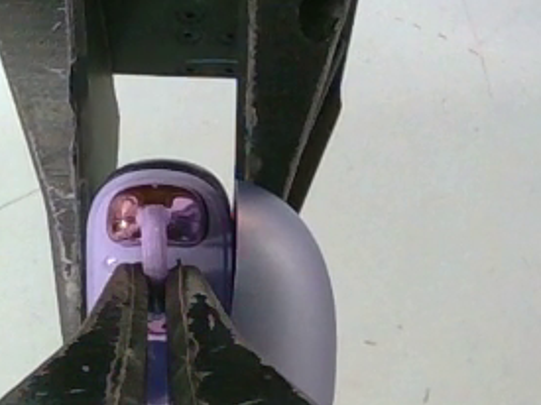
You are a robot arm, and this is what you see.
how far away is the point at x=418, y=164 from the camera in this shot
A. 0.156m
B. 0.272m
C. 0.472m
C
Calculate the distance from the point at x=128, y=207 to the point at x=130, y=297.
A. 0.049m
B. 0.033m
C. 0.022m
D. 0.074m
B
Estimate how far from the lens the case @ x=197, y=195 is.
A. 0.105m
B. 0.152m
B
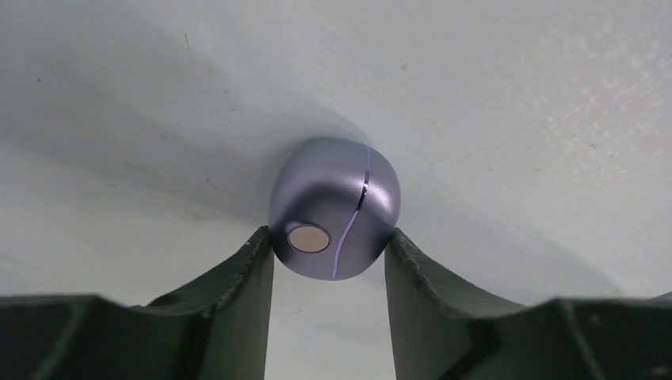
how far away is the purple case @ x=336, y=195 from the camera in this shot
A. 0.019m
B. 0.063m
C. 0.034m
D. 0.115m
D
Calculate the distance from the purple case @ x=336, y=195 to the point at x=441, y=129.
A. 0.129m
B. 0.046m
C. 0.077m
B
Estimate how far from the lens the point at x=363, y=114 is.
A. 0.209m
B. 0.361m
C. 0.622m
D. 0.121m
D
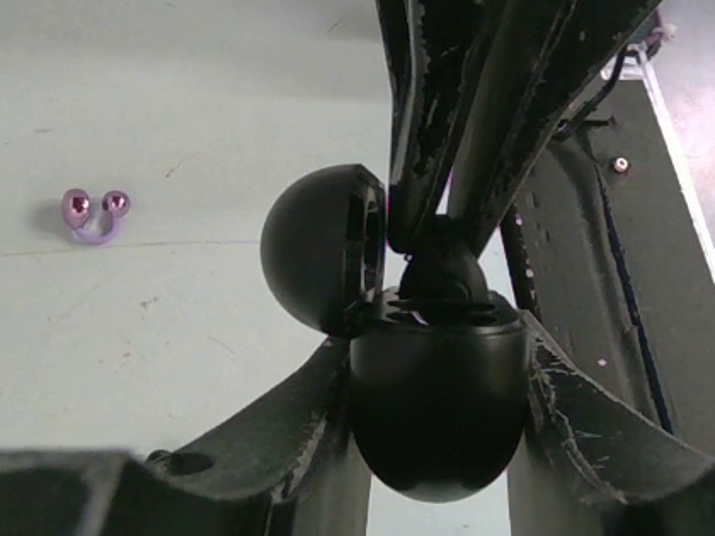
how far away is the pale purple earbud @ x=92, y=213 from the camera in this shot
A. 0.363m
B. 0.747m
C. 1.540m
A
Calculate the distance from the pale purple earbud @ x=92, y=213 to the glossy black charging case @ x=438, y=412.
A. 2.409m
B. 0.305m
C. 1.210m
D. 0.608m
B
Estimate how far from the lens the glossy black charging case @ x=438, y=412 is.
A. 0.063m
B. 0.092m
B
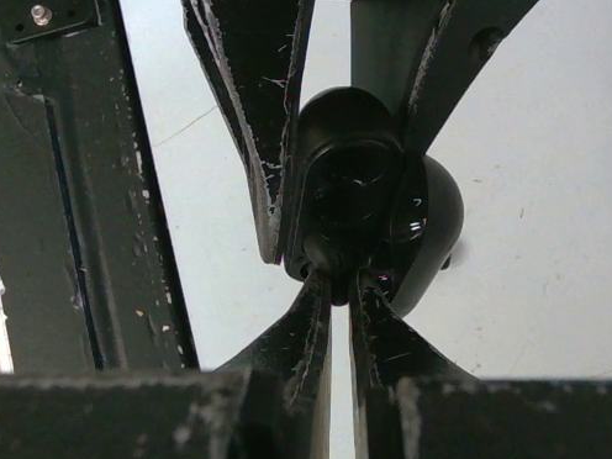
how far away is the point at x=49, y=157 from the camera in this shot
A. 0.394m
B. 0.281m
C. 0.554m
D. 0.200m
A
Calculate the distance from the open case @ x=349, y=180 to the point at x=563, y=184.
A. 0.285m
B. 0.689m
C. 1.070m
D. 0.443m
A
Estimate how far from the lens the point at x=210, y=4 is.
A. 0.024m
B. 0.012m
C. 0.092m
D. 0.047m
C
